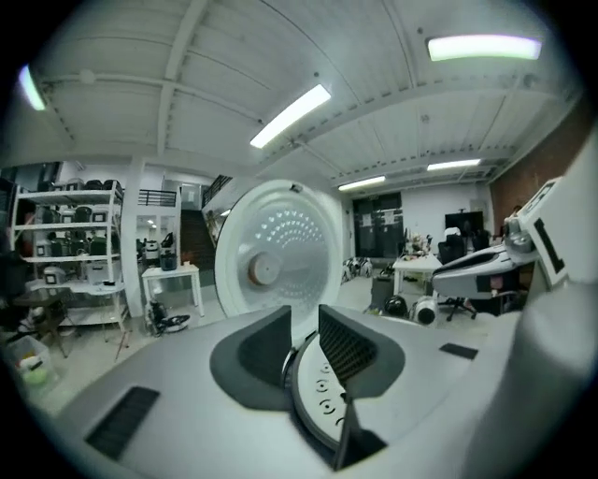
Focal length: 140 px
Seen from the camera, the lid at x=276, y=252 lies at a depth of 0.20 meters.
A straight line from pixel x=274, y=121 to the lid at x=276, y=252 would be 1.72 meters long.
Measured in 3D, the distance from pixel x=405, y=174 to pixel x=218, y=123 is 4.36 meters.
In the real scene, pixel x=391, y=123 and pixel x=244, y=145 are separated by 2.52 meters, point to point.
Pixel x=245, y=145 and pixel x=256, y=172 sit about 0.81 meters from each other.
